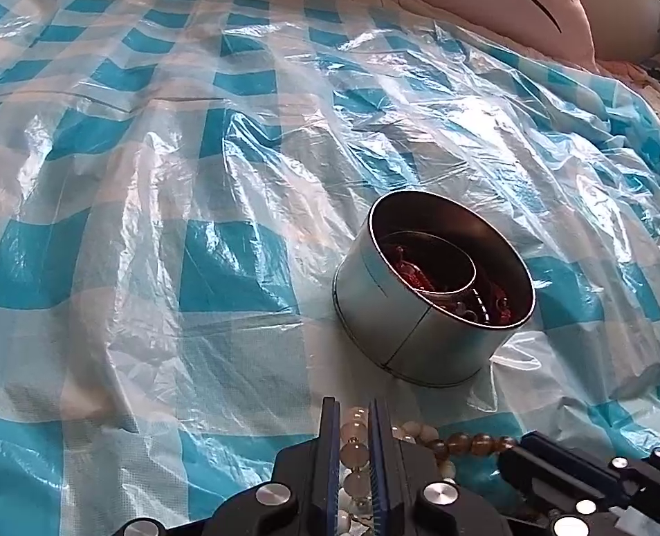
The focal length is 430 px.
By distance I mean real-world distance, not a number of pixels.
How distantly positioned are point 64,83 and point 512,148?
15.97 inches

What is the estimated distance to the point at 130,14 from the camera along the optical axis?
0.428 m

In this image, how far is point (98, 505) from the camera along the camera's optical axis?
10.8 centimetres

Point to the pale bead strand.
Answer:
[355, 480]

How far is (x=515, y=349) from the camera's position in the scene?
23.5cm

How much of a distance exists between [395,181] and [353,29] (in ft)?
1.291

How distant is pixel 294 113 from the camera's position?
31.6cm

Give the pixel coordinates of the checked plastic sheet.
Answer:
(74, 200)

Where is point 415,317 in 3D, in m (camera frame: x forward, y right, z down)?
(0.180, 0.037, 0.021)

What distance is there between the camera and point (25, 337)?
5.96 inches

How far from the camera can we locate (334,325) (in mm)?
207

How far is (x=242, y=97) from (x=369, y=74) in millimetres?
172

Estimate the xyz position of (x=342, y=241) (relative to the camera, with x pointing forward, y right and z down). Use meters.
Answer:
(0.250, 0.007, -0.015)

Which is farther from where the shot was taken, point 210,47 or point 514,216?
point 210,47

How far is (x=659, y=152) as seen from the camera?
0.552m

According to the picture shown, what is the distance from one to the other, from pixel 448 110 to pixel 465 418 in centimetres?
33.5

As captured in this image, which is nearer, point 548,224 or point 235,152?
point 235,152

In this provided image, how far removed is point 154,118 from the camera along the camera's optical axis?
0.858ft
